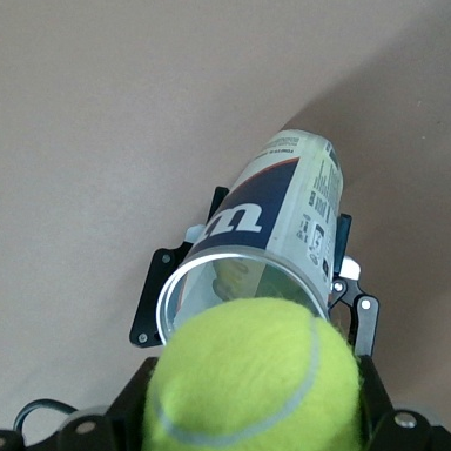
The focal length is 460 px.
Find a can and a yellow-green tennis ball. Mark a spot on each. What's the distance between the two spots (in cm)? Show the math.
Can: at (266, 246), depth ≈ 20.9 cm
Yellow-green tennis ball: at (253, 392), depth ≈ 11.4 cm
Gap in the image plane ≈ 2.9 cm
Depth gap = 20.9 - 11.4 = 9.5 cm
Total distance = sqrt(gap in the image plane^2 + depth gap^2) = sqrt(2.9^2 + 9.5^2) = 9.9 cm
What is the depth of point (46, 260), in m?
0.455
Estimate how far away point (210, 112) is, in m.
0.376
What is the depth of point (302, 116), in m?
0.368
